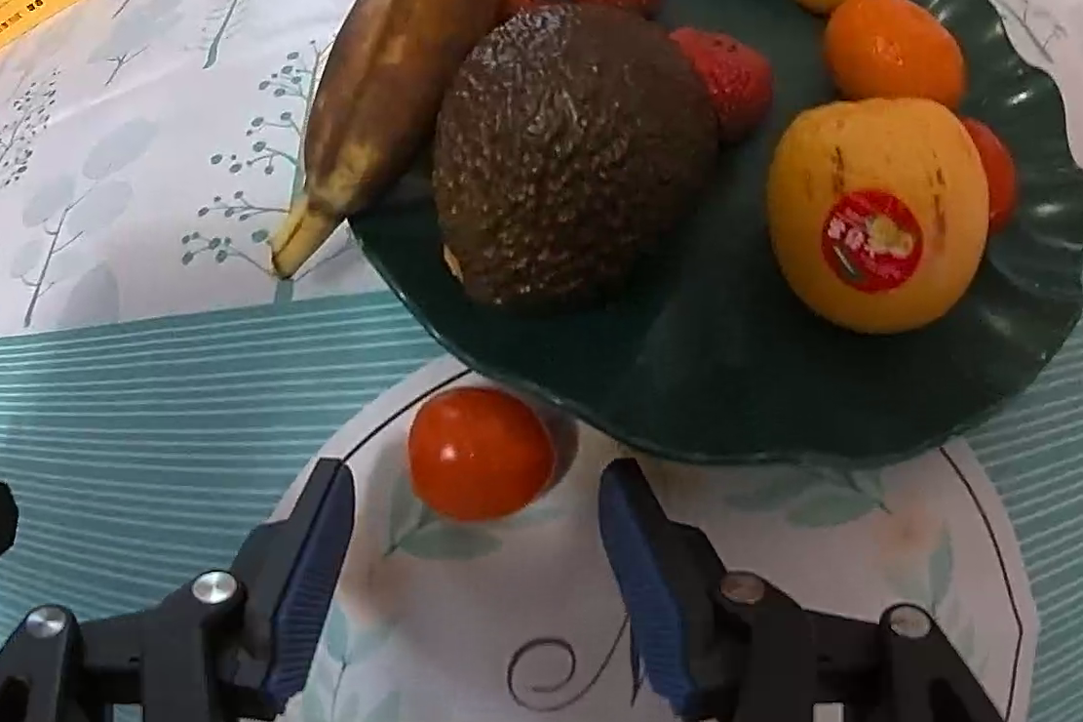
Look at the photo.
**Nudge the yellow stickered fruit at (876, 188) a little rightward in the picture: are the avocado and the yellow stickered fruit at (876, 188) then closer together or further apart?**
further apart

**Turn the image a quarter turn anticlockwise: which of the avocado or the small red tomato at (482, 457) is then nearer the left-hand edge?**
the avocado

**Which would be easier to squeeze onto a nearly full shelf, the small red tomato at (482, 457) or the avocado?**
the small red tomato

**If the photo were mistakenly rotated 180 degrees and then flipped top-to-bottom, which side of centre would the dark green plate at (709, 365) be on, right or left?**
left

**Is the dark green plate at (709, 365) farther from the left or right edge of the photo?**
left

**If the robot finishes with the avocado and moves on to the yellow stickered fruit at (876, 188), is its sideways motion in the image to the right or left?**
right

